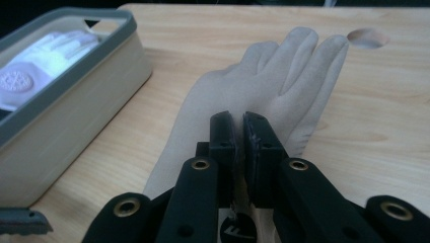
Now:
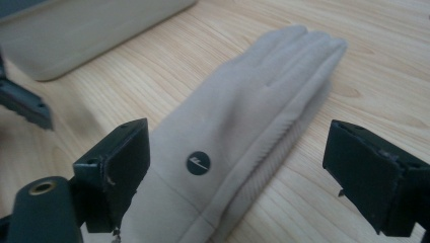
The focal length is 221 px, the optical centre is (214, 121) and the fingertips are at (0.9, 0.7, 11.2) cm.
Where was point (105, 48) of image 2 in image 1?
[80, 149]
